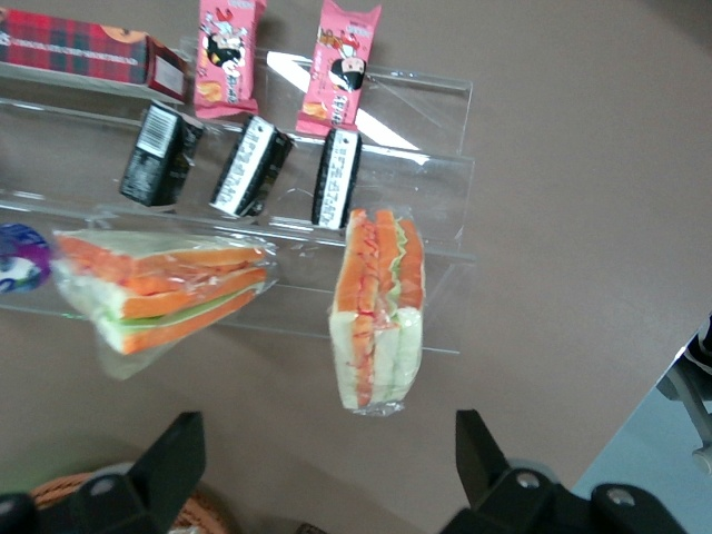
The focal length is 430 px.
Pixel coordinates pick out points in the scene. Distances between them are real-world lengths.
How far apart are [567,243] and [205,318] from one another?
1.289 ft

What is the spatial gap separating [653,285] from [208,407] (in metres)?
0.527

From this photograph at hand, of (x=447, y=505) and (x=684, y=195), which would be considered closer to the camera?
(x=684, y=195)

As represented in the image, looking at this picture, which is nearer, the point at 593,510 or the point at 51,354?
the point at 593,510

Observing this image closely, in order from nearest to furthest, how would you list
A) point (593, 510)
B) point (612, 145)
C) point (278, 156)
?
1. point (593, 510)
2. point (278, 156)
3. point (612, 145)

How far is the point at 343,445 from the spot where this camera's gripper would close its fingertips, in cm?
38.0

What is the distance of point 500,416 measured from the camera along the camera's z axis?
0.501 meters

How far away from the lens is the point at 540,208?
0.467m

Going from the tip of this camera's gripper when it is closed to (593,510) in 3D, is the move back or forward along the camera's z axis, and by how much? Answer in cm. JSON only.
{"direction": "back", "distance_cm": 6.2}

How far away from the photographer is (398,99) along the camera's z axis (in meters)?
0.447

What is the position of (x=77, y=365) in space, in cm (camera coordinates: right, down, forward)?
(-32.0, 11.0, 47.9)

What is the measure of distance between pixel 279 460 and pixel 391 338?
1.153ft

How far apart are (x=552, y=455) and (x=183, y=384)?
0.443 m

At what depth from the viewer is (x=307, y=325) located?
1.573 ft

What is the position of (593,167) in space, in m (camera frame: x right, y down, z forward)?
(0.253, -0.109, 0.463)

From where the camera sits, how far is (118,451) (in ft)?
1.624

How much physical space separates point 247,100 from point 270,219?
124mm

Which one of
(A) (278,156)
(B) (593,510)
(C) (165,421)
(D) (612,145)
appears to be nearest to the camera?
(B) (593,510)

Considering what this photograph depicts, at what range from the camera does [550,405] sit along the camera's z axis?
0.501 metres

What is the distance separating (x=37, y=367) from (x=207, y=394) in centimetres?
19.2

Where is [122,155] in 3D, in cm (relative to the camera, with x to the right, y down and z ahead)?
(-24.8, -11.7, 44.3)

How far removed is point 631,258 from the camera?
1.568 ft

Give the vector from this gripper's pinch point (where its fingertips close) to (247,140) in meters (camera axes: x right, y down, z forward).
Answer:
(-0.073, -0.146, 0.157)

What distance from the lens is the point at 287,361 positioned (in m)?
0.485

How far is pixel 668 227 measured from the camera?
1.555 ft

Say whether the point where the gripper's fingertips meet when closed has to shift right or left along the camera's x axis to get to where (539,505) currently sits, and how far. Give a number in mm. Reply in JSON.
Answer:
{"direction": "right", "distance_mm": 46}

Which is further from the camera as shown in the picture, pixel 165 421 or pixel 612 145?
pixel 165 421
